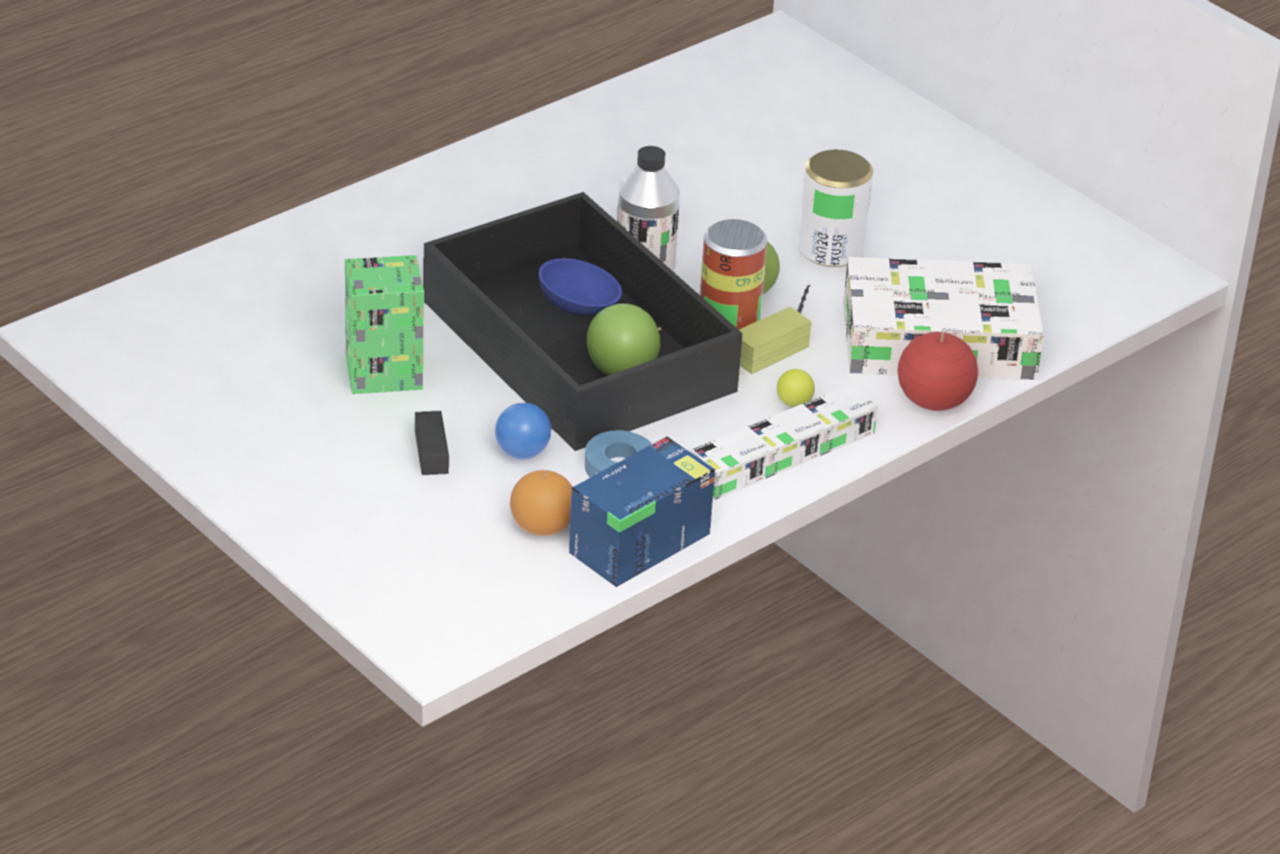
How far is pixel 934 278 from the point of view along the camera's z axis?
3442 mm

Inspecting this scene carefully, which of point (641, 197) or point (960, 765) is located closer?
point (641, 197)

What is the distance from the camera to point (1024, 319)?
3.39 meters

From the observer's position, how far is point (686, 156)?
3718 mm

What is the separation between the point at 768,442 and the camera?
3242mm

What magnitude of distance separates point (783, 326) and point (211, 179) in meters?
1.88

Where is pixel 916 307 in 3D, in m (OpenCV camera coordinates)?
(0.288, -0.125, 3.398)

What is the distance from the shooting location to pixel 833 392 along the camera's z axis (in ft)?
10.87

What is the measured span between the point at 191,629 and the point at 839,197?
3.933 ft

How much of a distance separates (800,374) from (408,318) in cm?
40.4

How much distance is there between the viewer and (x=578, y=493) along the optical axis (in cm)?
309.2

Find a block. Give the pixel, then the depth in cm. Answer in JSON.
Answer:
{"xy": [774, 339], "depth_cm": 338.7}

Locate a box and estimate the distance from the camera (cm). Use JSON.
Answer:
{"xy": [946, 305], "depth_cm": 340.4}

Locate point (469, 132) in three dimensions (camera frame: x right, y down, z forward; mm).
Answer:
(-273, -471, 5215)

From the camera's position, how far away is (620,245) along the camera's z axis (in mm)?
3467

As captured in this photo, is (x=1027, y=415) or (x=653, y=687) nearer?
(x=1027, y=415)

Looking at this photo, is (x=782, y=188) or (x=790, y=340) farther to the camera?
(x=782, y=188)

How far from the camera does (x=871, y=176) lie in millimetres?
3508

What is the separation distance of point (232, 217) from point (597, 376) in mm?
1741
